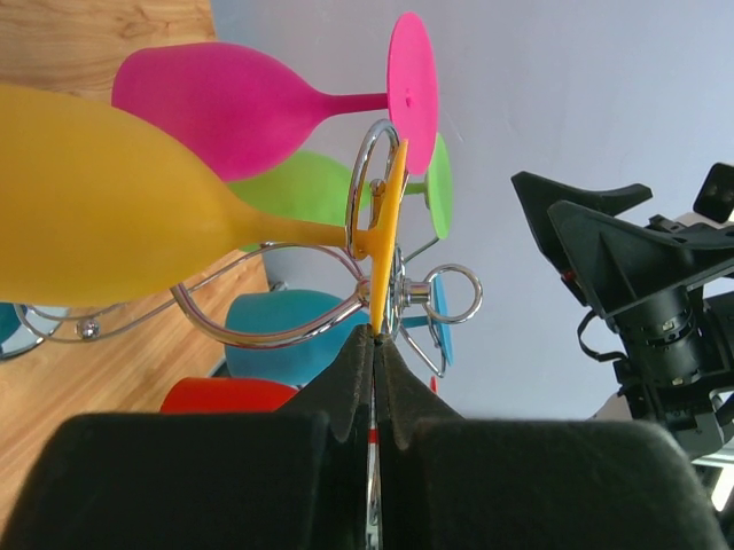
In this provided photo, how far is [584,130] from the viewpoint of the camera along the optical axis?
60.5cm

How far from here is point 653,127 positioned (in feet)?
1.915

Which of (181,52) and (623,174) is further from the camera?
(623,174)

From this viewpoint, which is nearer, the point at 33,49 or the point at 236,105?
the point at 236,105

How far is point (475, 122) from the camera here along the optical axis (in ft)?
2.085

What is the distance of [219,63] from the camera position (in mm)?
234

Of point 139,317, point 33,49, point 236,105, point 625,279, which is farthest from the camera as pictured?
point 139,317

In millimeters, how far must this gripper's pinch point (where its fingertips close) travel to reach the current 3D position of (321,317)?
110

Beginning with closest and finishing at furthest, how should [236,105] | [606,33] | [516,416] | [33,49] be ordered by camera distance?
[236,105] < [33,49] < [606,33] < [516,416]

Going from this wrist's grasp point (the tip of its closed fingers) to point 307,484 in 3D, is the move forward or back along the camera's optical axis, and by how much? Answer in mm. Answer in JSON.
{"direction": "back", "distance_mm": 117}

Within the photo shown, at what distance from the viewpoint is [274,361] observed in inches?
13.25

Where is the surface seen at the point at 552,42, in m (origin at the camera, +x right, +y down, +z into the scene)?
(0.229, -0.304, 0.570)

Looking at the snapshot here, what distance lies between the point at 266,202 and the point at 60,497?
311 mm

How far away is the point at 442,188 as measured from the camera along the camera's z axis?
1.076 feet

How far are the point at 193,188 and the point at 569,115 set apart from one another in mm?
586

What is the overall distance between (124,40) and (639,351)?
1.840 feet

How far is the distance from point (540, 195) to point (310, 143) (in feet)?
1.425

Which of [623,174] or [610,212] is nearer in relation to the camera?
[610,212]

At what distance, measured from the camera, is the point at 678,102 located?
0.564 meters

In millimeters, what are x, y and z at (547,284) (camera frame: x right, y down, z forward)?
(280, 9, 721)

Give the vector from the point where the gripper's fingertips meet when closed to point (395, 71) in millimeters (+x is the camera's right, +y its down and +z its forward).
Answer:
(10, -110, 47)

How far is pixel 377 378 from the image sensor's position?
0.326ft

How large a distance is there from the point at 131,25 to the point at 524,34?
1.526ft

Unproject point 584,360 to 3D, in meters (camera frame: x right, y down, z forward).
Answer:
(0.363, 0.141, 0.770)

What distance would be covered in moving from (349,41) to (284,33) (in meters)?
0.097

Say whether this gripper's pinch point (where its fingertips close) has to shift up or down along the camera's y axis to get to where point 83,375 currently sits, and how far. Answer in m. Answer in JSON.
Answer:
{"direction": "down", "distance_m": 0.075}

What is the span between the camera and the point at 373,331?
0.447ft
